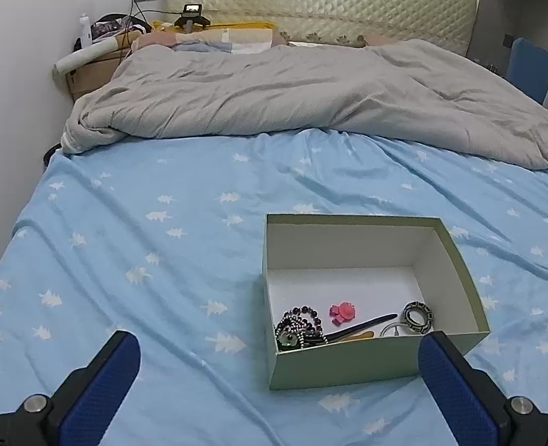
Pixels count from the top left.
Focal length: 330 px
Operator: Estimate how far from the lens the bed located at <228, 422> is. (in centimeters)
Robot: 30.4 cm
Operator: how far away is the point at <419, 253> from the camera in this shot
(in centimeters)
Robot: 45.3 cm
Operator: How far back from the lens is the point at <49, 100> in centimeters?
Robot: 112.9 cm
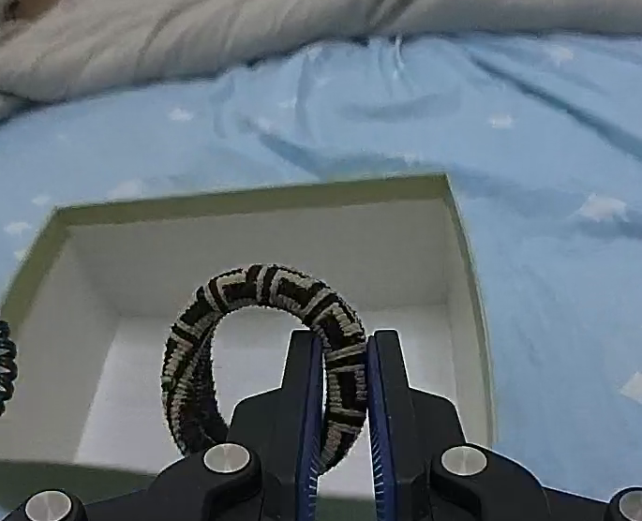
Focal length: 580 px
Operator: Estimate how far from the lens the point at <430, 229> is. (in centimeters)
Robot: 31.7 cm
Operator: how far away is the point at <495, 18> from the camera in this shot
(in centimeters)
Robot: 59.8 cm
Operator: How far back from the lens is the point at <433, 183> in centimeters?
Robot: 29.5 cm
